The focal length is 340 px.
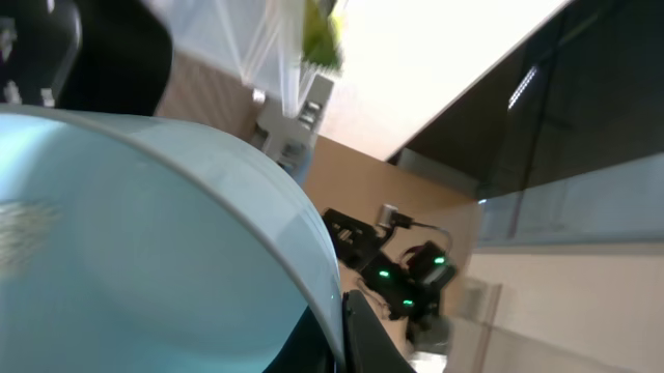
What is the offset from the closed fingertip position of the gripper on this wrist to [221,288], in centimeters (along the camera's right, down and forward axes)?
(-4.4, 0.6, 3.8)

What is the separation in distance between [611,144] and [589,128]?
15.9 centimetres

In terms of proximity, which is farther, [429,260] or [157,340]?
[429,260]

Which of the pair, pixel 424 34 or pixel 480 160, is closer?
pixel 424 34

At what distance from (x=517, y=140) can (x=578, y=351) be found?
4.488 feet

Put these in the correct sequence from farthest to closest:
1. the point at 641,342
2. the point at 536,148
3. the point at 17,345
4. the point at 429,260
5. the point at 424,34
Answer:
the point at 536,148 → the point at 641,342 → the point at 424,34 → the point at 429,260 → the point at 17,345

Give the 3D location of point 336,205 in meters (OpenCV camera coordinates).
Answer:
(0.008, 0.066, 1.229)

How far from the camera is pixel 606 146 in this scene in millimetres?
1964

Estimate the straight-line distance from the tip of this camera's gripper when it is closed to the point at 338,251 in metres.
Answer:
0.432

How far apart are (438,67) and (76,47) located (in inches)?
26.60

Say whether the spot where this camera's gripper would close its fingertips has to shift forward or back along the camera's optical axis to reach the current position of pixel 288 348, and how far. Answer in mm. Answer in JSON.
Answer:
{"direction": "back", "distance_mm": 34}

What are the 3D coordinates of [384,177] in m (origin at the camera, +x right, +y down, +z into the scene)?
(0.192, -0.038, 1.300)

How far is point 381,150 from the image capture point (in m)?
1.130

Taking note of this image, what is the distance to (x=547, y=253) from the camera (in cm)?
228.2

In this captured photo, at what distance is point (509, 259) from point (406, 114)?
2.140 metres

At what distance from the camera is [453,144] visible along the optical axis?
1761mm

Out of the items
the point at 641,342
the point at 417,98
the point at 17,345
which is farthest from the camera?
the point at 641,342

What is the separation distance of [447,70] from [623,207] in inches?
74.33

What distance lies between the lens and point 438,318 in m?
0.536

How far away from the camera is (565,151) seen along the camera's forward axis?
2170mm

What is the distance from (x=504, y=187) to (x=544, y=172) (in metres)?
0.290

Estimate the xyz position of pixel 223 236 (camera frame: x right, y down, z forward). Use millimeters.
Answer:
(-42, 19, 127)

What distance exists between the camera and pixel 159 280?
0.424 ft

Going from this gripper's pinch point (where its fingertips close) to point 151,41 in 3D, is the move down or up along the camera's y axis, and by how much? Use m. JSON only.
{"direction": "up", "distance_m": 0.105}

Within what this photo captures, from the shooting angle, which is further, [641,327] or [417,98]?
[641,327]

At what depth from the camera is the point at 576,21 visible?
2.073 meters

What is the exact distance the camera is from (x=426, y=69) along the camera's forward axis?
0.717 metres
